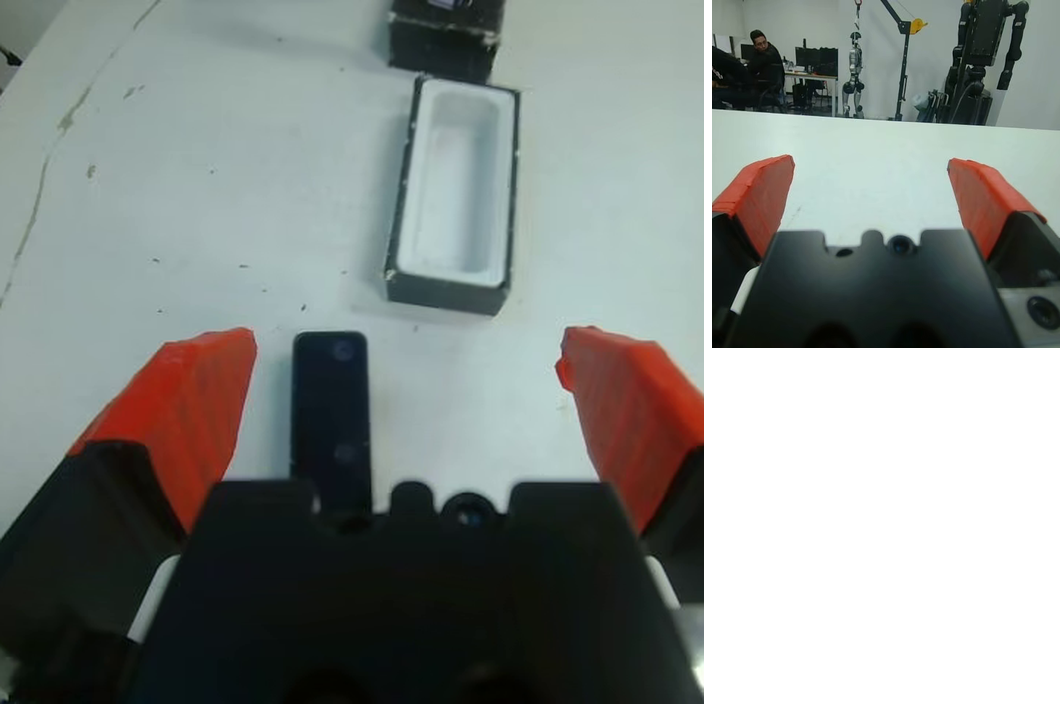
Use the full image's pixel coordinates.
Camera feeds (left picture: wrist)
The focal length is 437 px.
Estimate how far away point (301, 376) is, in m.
0.157
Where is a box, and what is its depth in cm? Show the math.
Location: (402, 189)
Opposite edges: (399, 187), (515, 204)
Apparent size = sqrt((515 - 399)^2 + (204 - 187)^2) = 117 px
True size ≈ 4.9 cm
Distance from the camera = focal length * true size / apparent size = 437 * 4.9 / 117 = 18.3 cm
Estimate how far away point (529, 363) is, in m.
0.184
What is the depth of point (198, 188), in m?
0.193
